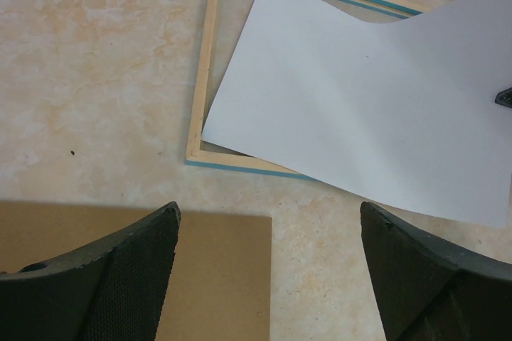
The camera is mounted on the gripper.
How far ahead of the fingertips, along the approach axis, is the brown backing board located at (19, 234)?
Estimated 6.7 cm.
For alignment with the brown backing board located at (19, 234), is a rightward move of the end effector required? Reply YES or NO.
NO
